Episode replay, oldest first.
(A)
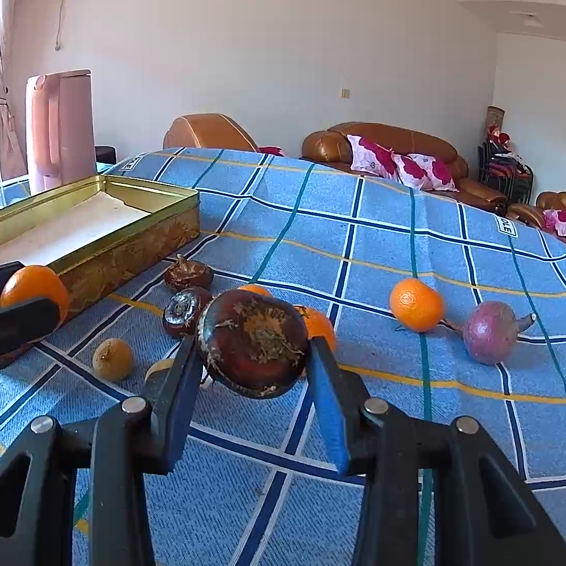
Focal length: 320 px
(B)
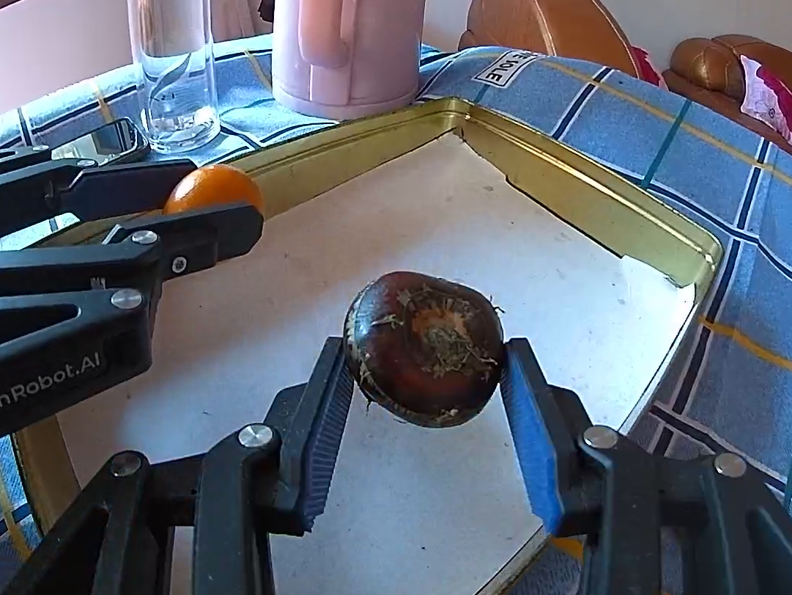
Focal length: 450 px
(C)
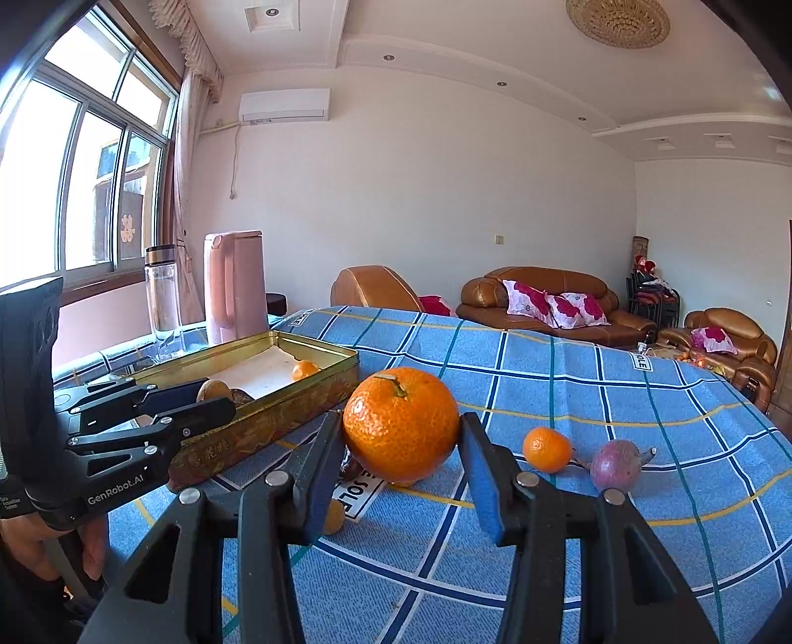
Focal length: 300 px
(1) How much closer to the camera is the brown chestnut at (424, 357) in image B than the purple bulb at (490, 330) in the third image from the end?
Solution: 7.9 cm
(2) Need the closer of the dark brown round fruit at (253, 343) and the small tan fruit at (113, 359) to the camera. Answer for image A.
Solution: The dark brown round fruit
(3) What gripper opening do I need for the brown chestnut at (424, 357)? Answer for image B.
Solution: 3.9 cm
